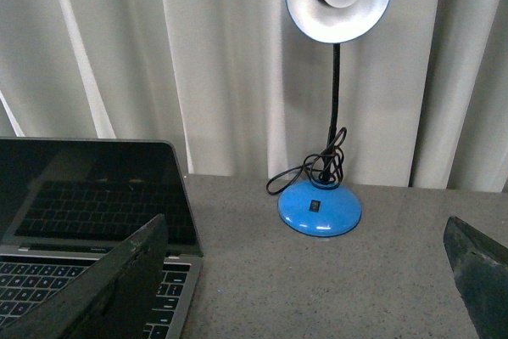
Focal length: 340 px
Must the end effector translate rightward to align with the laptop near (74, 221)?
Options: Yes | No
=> No
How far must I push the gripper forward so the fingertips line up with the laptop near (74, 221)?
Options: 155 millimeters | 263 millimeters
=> 263 millimeters
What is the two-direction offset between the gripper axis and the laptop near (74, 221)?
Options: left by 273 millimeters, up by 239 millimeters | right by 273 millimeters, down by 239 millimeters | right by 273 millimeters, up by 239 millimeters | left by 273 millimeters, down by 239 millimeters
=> left by 273 millimeters, down by 239 millimeters
